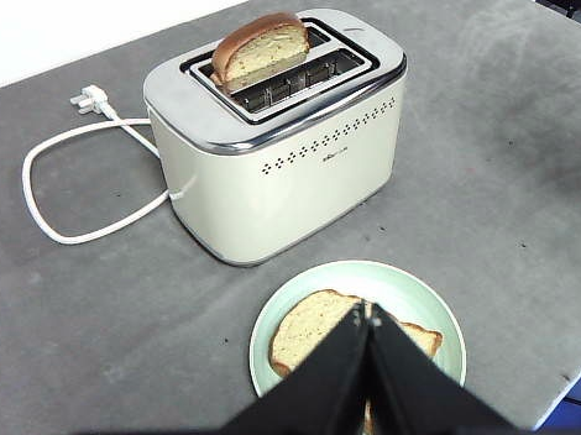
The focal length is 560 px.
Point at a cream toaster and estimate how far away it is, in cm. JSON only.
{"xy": [277, 147], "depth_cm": 48.7}
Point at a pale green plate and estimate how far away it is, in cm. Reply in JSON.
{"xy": [425, 307], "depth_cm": 57.4}
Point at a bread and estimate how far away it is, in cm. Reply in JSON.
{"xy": [309, 325], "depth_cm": 53.2}
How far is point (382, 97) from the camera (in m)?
0.55
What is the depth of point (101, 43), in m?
0.84
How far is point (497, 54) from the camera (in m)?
0.91
